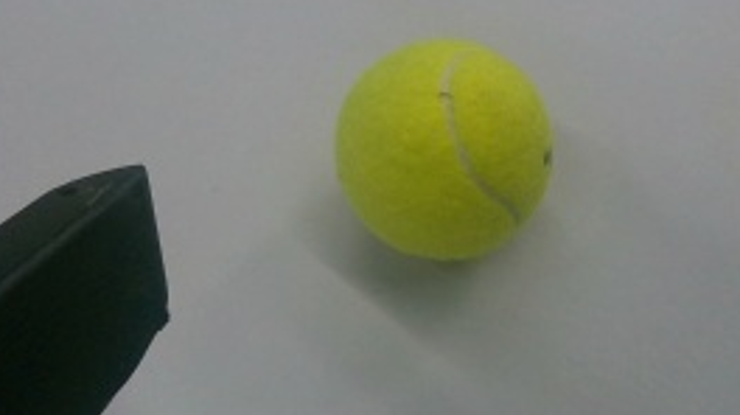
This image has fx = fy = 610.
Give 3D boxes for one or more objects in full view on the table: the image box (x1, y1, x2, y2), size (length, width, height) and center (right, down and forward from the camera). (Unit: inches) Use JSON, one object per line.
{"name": "yellow tennis ball", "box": [336, 39, 552, 261], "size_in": [2.3, 1.9, 2.5], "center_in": [0.8, -0.3, 7.1]}

